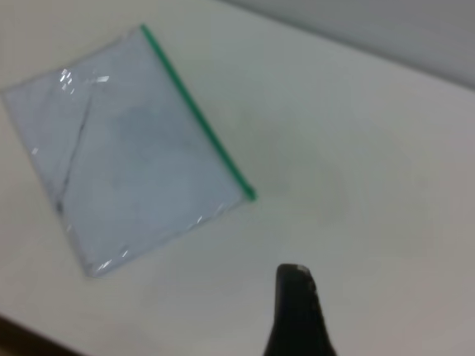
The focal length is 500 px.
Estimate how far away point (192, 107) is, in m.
0.712
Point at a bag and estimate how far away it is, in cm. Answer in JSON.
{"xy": [124, 149], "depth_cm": 67.5}
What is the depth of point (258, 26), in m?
0.794
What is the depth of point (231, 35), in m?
0.781
